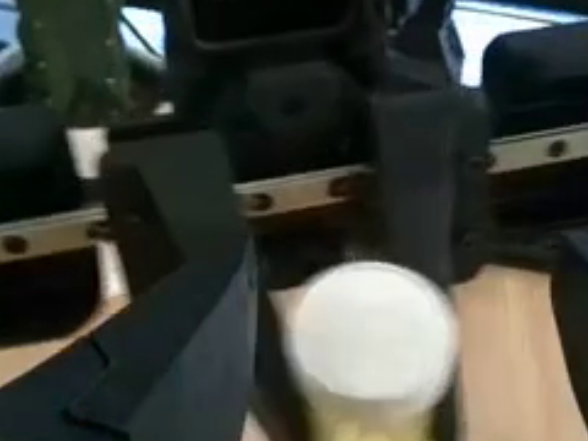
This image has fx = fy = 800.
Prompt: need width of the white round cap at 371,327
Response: roughly 27 millimetres

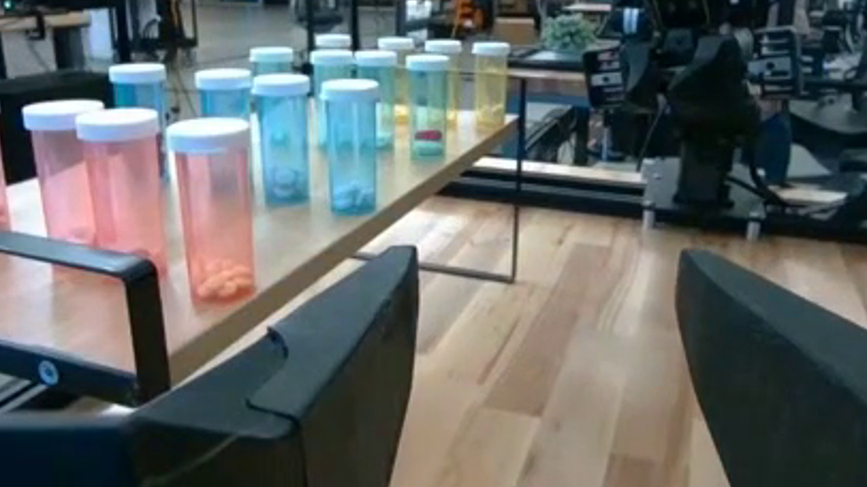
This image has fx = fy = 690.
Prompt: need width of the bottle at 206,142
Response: roughly 24 millimetres

